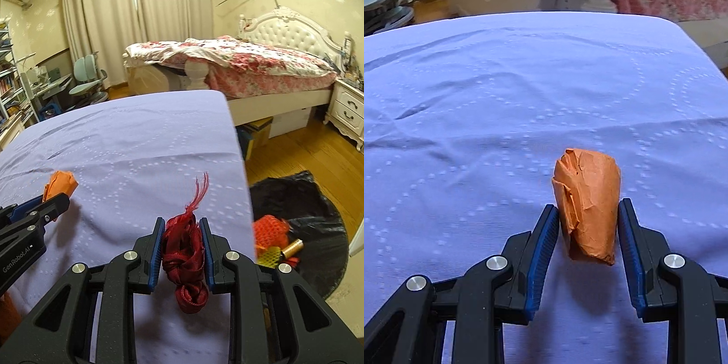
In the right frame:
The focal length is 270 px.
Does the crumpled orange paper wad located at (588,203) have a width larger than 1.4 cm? yep
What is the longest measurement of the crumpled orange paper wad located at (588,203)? 5 cm
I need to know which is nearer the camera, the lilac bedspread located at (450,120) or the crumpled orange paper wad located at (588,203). the crumpled orange paper wad
